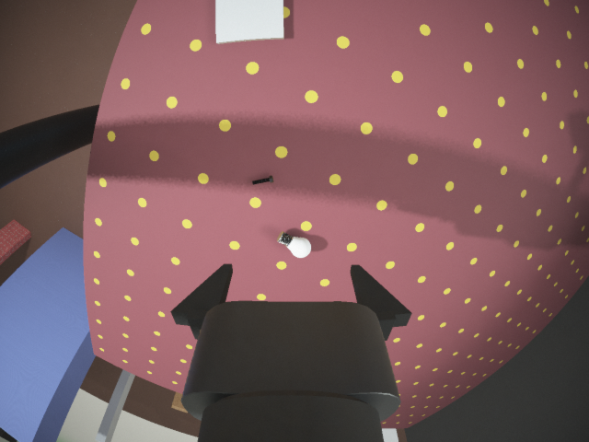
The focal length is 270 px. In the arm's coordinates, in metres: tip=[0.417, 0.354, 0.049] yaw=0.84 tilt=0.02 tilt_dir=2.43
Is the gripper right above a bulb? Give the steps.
Bulb: at (295, 244)
Going straight down, the gripper lands at: (292, 194)
Gap right in the picture ~ 0.004 m
Gap up in the picture ~ -0.046 m
Picture right, in the arm's axes = (cos(yaw), sin(yaw)) = (cos(0.84), sin(0.84)) = (0.667, 0.745)
Picture up, in the arm's axes = (-sin(yaw), cos(yaw)) = (-0.745, 0.667)
Move = gap right * picture right + gap up * picture up = 0.004 * (0.667, 0.745) + (-0.046) * (-0.745, 0.667) = (0.037, -0.028) m
Goal = tip + move = (0.417, 0.354) + (0.037, -0.028) = (0.454, 0.326) m
Distance to move = sqrt(0.037**2 + (-0.028)**2) = 0.046 m
Lined up (within 0.02 m)? 0.046 >= 0.02, so no
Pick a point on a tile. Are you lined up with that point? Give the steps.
Tile: at (248, 20)
Going straight down, the gripper lands at: (292, 194)
Gap right in the picture ~ -0.037 m
Gap up in the picture ~ 0.161 m
Picture right, in the arm's axes = (cos(yaw), sin(yaw)) = (cos(0.84), sin(0.84)) = (0.667, 0.745)
Picture up, in the arm's axes = (-sin(yaw), cos(yaw)) = (-0.745, 0.667)
Move = gap right * picture right + gap up * picture up = -0.037 * (0.667, 0.745) + 0.161 * (-0.745, 0.667) = (-0.145, 0.080) m
Goal = tip + move = (0.417, 0.354) + (-0.145, 0.080) = (0.272, 0.434) m
Distance to move = sqrt((-0.145)**2 + 0.080**2) = 0.166 m
Lined up (within 0.02 m)? 0.166 >= 0.02, so no
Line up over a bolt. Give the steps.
Bolt: at (263, 180)
Going straight down, the gripper lands at: (292, 194)
Gap right in the picture ~ -0.027 m
Gap up in the picture ~ 0.016 m
Picture right, in the arm's axes = (cos(yaw), sin(yaw)) = (cos(0.84), sin(0.84)) = (0.667, 0.745)
Picture up, in the arm's axes = (-sin(yaw), cos(yaw)) = (-0.745, 0.667)
Move = gap right * picture right + gap up * picture up = -0.027 * (0.667, 0.745) + 0.016 * (-0.745, 0.667) = (-0.030, -0.009) m
Goal = tip + move = (0.417, 0.354) + (-0.030, -0.009) = (0.387, 0.345) m
Distance to move = sqrt((-0.030)**2 + (-0.009)**2) = 0.031 m
Lined up to begin with (within 0.02 m)? 0.031 >= 0.02, so no
